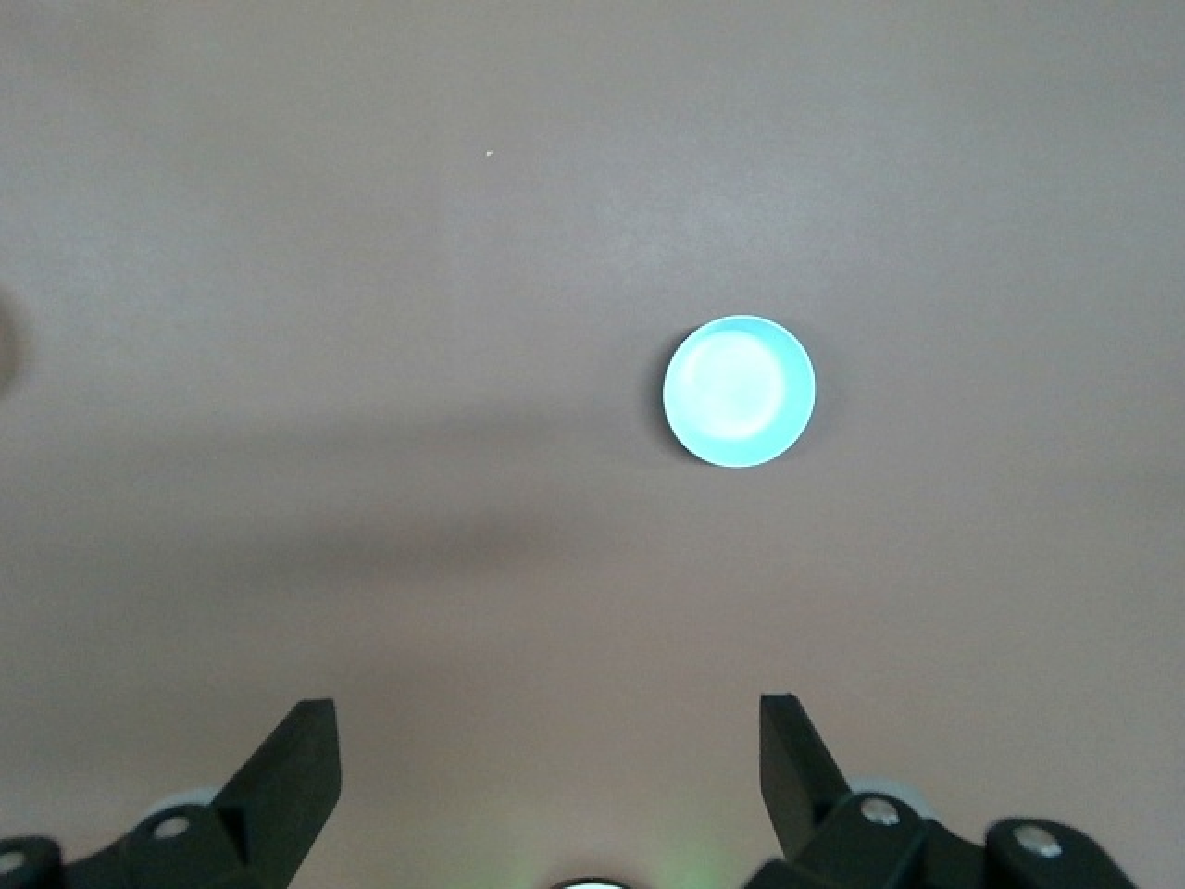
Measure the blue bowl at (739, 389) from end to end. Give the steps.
Physical span ≈ 12.1 cm
Endpoints: (661, 391), (815, 391)
Apparent span = 815 - 661 = 154 px
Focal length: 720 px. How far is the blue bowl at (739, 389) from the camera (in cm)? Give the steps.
Distance = focal length * physical span / apparent span = 720 * 12.1 / 154 = 56.6 cm
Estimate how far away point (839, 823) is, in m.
0.102
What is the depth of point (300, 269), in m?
0.581
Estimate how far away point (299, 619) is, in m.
0.637
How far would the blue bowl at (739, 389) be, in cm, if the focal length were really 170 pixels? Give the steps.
Distance = focal length * physical span / apparent span = 170 * 12.1 / 154 = 13.4 cm
